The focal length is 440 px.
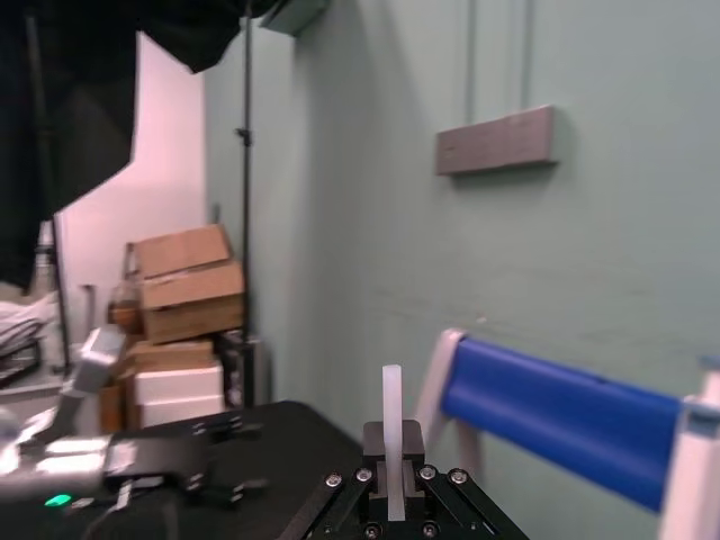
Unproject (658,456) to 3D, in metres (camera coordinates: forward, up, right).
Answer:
(0.265, -0.108, 0.178)

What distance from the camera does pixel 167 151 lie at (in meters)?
2.388

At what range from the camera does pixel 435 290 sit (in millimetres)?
970

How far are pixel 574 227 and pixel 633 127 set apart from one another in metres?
0.163

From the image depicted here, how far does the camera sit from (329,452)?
71.6 centimetres

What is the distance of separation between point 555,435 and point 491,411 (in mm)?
56

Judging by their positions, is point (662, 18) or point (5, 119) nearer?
point (662, 18)

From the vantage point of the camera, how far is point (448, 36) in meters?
0.920

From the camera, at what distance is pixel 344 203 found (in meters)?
1.270

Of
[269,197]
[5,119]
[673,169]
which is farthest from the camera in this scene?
[269,197]

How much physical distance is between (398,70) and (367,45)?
17.0 cm

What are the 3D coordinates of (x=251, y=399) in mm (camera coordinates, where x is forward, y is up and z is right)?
(1507, -419, -385)

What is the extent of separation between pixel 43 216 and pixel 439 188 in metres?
0.986

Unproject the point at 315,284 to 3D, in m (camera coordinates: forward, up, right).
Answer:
(1.438, -0.022, -0.158)

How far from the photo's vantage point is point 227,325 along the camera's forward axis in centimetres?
188.2

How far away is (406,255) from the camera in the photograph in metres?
1.049

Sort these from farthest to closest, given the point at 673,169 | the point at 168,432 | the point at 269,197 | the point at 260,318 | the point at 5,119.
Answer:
the point at 260,318, the point at 269,197, the point at 5,119, the point at 168,432, the point at 673,169

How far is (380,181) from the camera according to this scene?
3.697ft

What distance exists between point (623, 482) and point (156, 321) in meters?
1.779

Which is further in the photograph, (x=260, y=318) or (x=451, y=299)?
(x=260, y=318)

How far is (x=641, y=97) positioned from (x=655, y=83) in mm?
21

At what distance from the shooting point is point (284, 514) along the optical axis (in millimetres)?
557

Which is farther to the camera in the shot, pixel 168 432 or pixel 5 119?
pixel 5 119
